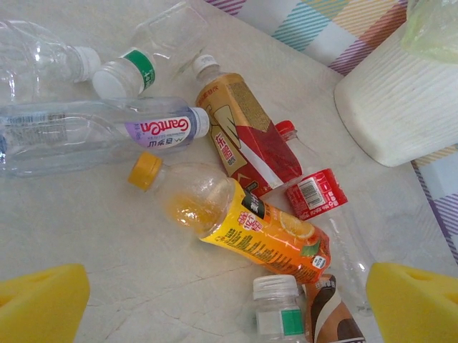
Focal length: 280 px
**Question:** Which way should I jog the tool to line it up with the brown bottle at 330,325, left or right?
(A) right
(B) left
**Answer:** A

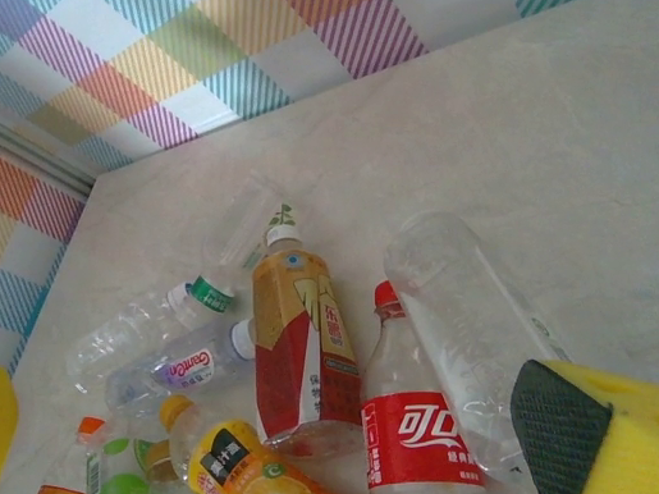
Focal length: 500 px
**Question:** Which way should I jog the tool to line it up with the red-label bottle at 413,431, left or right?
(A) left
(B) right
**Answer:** B

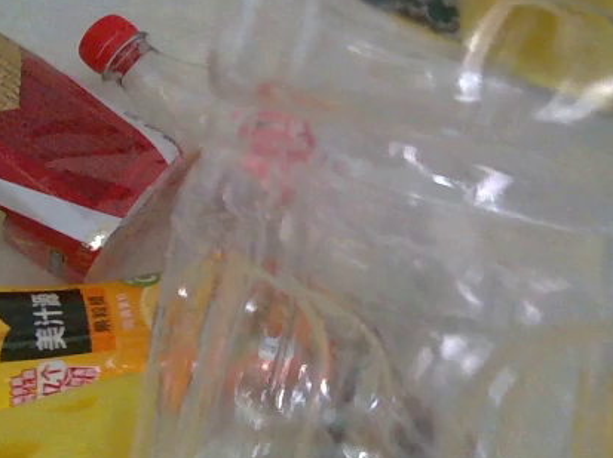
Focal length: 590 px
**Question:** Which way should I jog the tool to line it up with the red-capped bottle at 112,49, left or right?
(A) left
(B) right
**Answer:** A

